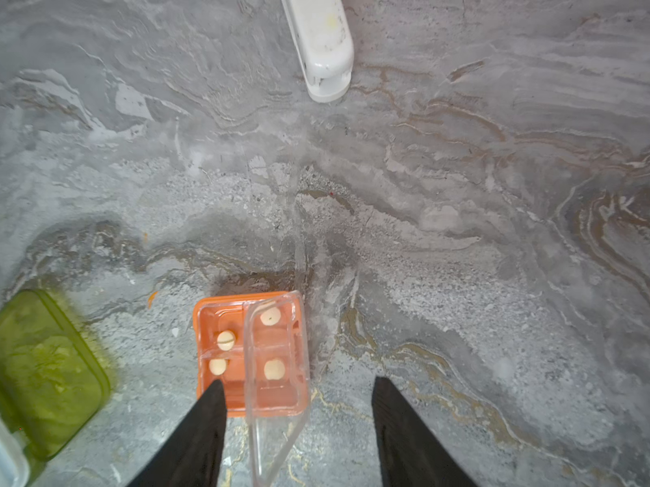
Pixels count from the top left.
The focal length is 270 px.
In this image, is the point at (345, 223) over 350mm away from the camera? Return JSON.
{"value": false}

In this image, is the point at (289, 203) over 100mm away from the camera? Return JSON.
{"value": true}

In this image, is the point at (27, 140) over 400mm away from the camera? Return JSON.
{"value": false}

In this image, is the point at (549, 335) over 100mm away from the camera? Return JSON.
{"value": true}

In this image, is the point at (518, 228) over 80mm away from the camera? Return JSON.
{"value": true}

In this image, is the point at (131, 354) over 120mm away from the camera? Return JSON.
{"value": true}

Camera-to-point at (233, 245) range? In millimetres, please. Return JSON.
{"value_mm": 185}

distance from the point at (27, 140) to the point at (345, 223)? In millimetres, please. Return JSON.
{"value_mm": 255}

